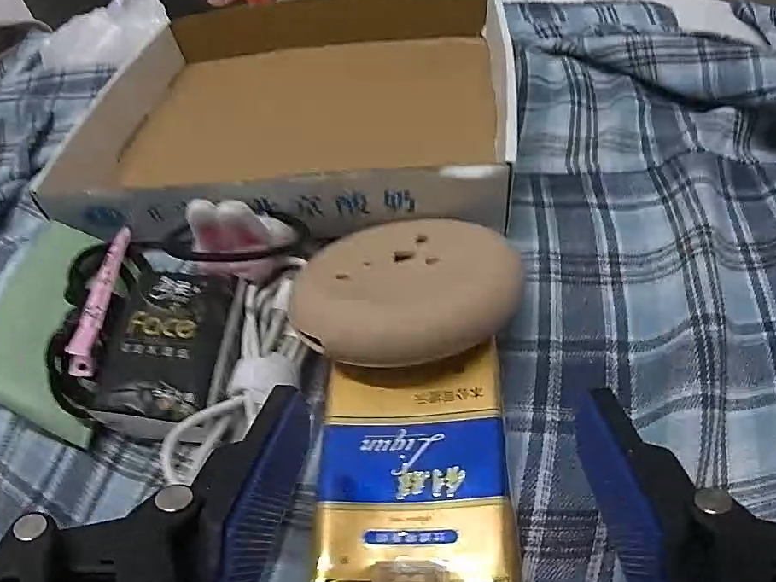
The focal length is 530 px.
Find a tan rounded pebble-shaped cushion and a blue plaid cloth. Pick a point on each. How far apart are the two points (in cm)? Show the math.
Tan rounded pebble-shaped cushion: pixel (398, 293), depth ≈ 15.9 cm
Blue plaid cloth: pixel (744, 247), depth ≈ 20.3 cm
Difference across the image ≈ 14.8 cm
Depth difference = 20.3 - 15.9 = 4.4 cm
Straight-line distance = √(difference across the image² + depth difference²) = √(14.8² + 4.4²) = 15.4 cm
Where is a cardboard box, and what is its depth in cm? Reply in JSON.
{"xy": [346, 112], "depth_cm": 28.3}
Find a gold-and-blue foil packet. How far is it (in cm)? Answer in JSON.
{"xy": [412, 489], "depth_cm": 13.6}
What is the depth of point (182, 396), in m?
0.154
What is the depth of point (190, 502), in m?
0.069
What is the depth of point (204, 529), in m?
0.065
